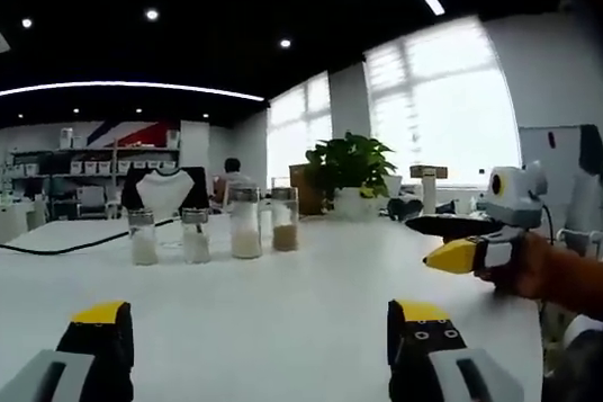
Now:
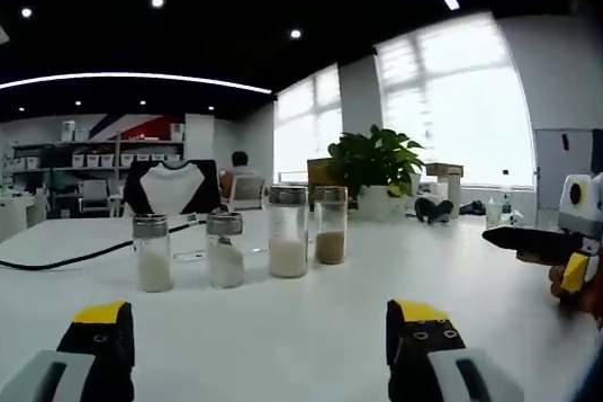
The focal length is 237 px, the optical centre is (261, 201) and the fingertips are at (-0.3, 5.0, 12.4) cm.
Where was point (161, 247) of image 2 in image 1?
[149, 232]
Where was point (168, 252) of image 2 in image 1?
[154, 239]
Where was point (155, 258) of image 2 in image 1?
[144, 240]
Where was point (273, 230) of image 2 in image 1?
[234, 221]
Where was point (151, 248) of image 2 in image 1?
[142, 234]
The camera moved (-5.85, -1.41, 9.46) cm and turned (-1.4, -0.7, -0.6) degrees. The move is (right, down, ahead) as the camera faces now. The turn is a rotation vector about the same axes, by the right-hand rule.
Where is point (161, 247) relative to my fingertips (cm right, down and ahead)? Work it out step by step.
Same point in image 1: (149, 232)
Lens distortion: small
With the camera's turn undone = (149, 232) rotated by (1.4, 0.7, 0.6) degrees = (153, 225)
Parallax in y = 225 - 247 = -22 px
Pixels from centre = 225 - 201 = 24 px
Depth = (focal length · move down - pixels from centre · move ahead) / parallax = (237 · (-1.41) - 24 · 9.46) / (-22) = (-334.17 - 227.04) / (-22) = -561.21 / (-22) = 25.5 cm
Right of the camera ≈ -11.7 cm
Down from the camera ≈ 5.4 cm
From the fingertips = (right, down, depth) - fingertips = (-11.7, 5.4, 25.5) - (-0.3, 5.0, 12.4) = (-11.4, 0.4, 13.1) cm
Between the fingers? no
